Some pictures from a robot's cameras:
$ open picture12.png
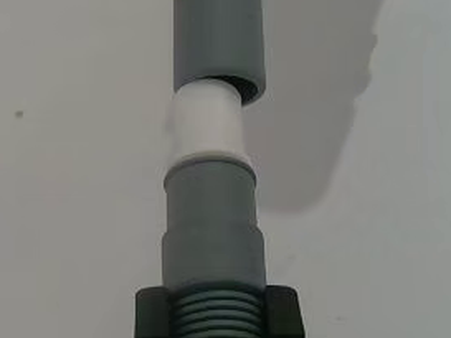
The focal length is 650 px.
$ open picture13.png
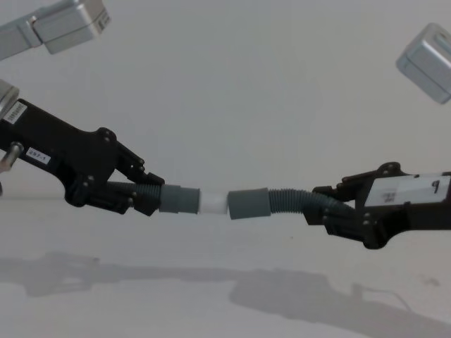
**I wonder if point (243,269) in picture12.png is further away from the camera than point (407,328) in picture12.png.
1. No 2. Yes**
1

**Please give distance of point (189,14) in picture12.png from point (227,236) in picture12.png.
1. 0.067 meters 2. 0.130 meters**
1

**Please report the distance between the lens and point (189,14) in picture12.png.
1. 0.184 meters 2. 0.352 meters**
1

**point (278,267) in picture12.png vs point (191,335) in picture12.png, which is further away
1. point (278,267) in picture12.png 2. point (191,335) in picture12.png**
1

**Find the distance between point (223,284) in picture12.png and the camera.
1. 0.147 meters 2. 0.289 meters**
1

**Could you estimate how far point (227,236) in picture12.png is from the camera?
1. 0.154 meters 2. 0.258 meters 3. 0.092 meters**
1

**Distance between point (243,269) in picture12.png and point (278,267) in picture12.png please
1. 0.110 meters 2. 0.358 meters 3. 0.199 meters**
1

